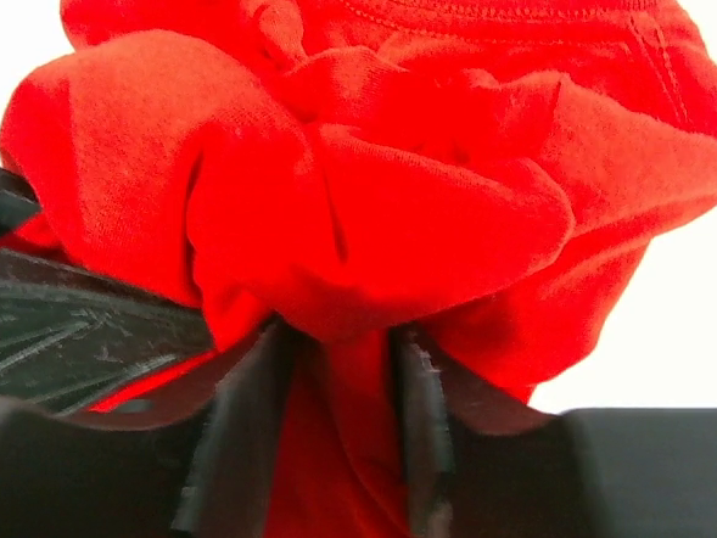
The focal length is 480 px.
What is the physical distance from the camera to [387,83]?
11.4 cm

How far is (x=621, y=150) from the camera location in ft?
0.35

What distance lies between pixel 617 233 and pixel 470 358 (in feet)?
0.15

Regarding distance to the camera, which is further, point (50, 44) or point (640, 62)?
point (50, 44)

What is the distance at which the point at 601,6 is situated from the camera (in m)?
0.12

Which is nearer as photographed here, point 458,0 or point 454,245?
point 454,245

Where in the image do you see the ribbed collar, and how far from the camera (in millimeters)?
(485, 1), 129 millimeters

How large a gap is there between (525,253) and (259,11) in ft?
0.33

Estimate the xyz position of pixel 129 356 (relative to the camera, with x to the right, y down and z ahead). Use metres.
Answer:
(-0.062, 0.024, 0.129)

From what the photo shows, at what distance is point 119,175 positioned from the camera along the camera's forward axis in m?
0.11

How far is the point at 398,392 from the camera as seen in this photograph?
0.12 meters

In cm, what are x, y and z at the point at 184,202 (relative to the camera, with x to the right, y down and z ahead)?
(-3.9, -1.5, 10.8)

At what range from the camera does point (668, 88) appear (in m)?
0.12

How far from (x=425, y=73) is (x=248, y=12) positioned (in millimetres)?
54

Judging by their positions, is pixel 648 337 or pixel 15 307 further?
pixel 648 337

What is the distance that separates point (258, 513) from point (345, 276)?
0.179ft

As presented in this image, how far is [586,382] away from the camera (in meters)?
0.14

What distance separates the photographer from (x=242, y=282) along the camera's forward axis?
0.344 ft
